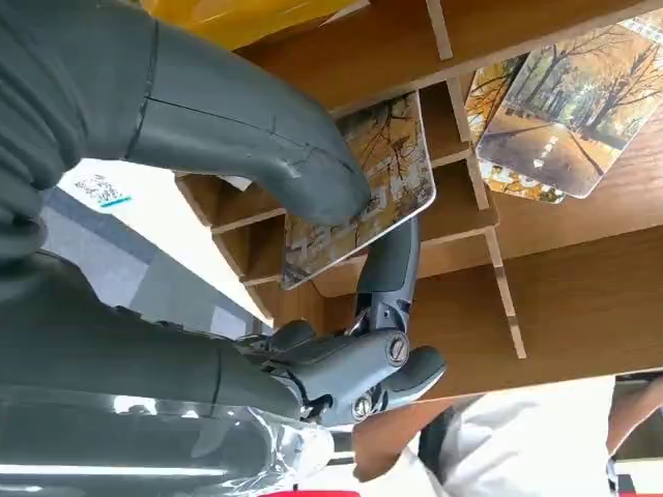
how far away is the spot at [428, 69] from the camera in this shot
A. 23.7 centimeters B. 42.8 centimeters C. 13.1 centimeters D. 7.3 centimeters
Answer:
C
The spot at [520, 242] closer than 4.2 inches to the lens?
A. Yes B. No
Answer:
B
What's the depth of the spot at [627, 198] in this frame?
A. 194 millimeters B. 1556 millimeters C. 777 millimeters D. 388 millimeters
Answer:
A
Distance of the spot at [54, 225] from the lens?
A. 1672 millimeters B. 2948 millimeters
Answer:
A
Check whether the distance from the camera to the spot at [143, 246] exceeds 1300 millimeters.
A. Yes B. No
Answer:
A
